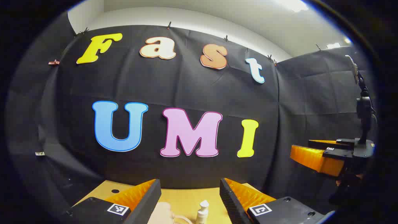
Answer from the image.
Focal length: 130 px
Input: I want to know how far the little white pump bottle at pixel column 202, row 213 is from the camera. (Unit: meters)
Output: 0.346 meters
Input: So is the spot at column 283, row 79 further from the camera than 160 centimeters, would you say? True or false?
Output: false
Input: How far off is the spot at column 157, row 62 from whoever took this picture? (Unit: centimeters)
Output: 69.8 centimeters
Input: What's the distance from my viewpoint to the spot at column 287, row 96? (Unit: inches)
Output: 37.3 inches
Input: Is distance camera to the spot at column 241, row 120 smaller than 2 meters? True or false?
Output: true
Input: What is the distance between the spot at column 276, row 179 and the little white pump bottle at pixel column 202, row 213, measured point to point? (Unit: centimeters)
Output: 80.8 centimeters
